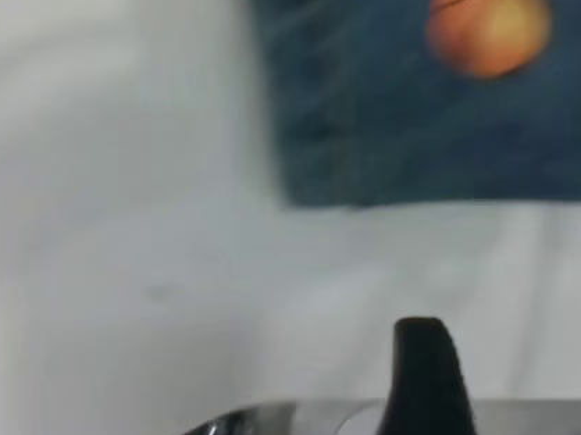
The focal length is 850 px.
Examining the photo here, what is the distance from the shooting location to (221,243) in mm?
247

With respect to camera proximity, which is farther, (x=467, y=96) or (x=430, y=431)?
(x=467, y=96)

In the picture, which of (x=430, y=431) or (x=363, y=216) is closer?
(x=430, y=431)

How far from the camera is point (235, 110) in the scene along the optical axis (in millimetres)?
236

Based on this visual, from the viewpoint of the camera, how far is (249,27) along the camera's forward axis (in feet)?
0.75

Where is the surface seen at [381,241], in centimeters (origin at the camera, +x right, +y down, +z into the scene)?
(2.7, 0.7, 25.1)

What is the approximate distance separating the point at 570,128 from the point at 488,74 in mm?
30

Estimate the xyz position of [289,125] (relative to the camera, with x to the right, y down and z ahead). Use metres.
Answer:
(0.000, -0.026, 0.239)

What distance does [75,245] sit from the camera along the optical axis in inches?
9.63

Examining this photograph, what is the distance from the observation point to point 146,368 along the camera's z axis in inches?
10.11

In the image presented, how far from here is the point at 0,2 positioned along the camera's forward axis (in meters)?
0.22

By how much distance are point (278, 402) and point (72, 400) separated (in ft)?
0.20

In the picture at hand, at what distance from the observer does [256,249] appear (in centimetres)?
24.9

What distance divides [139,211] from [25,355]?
55 millimetres

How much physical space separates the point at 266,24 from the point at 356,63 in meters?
0.03

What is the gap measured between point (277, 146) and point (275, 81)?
0.061ft

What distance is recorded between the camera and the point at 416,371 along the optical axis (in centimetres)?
10.8

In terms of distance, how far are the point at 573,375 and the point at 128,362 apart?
137 mm

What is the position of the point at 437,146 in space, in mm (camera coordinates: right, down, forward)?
(42, -21, 245)

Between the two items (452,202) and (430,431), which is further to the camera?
(452,202)

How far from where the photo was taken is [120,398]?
0.850ft
